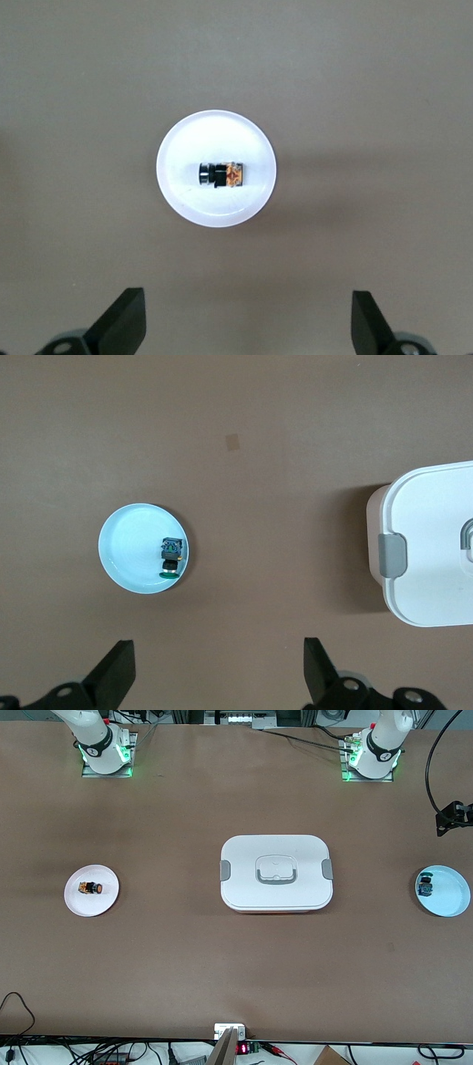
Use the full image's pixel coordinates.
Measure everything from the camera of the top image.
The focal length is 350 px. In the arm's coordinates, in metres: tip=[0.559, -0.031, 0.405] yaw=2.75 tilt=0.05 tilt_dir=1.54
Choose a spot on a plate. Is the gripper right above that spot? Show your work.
Plate: pixel (186, 188)
Going straight down, the gripper lands at: (260, 167)
Gap right in the picture ≈ -0.118 m
Gap up in the picture ≈ -0.033 m
Picture right, in the arm's axes = (cos(yaw), sin(yaw)) = (cos(2.75), sin(2.75)) = (-0.924, 0.382)
Picture up, in the arm's axes = (-sin(yaw), cos(yaw)) = (-0.382, -0.924)
Move = gap right · picture right + gap up · picture up = -0.118 · (-0.924, 0.382) + (-0.033) · (-0.382, -0.924) = (0.122, -0.015) m
Target = tip + move = (0.559, -0.031) + (0.122, -0.015) = (0.681, -0.046) m
Length of the move = √(0.122² + (-0.015)²) = 0.123 m
Lined up (within 0.02 m)? 0.123 ≥ 0.02, so no
